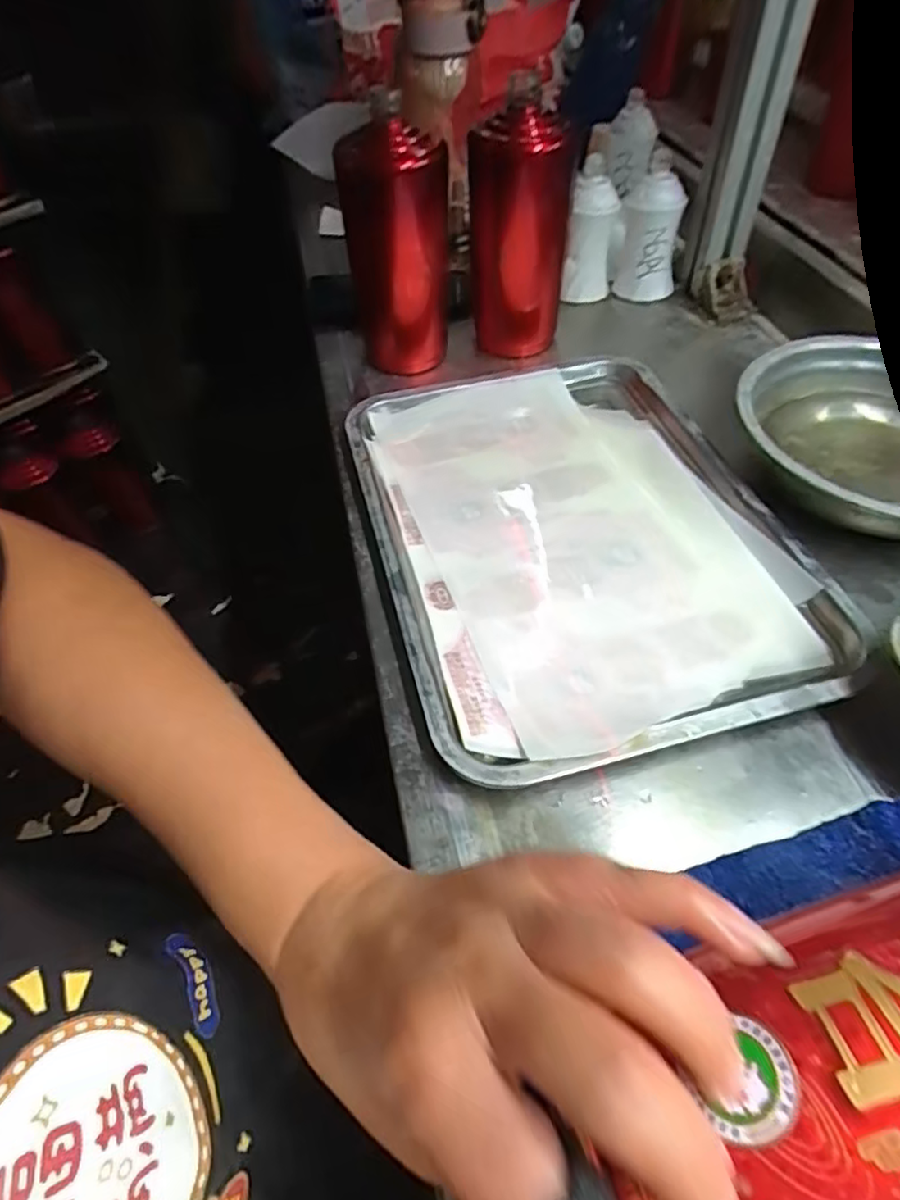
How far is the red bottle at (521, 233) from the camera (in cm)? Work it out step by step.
Edge pixels: (521, 73), (521, 360)
True size ≈ 24.5 cm
Apparent size = 360 − 73 = 287 px
Focal length ≈ 630 px
Distance = focal length × true size / apparent size = 630 × 24.5 / 287 = 53.8 cm
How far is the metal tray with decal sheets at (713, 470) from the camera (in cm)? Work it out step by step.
Edge pixels: (431, 745), (870, 622)
True size ≈ 31.2 cm
Apparent size = √((870 − 431)² + (745 − 622)²) = 456 px
Distance = focal length × true size / apparent size = 630 × 31.2 / 456 = 43.1 cm
